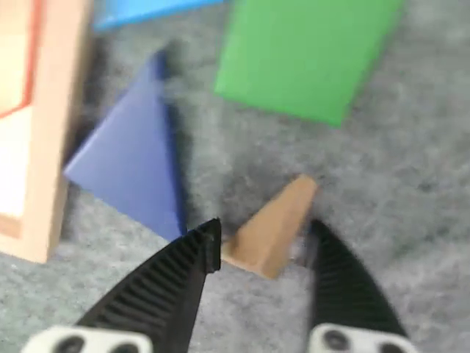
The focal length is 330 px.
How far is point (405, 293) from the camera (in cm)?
12.5
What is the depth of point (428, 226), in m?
0.11
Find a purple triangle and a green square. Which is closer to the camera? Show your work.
Purple triangle: pixel (133, 162), depth ≈ 9.7 cm
Green square: pixel (305, 55), depth ≈ 7.5 cm
Compare the depths: 7.5 < 9.7
Closer to the camera: green square
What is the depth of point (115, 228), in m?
0.12
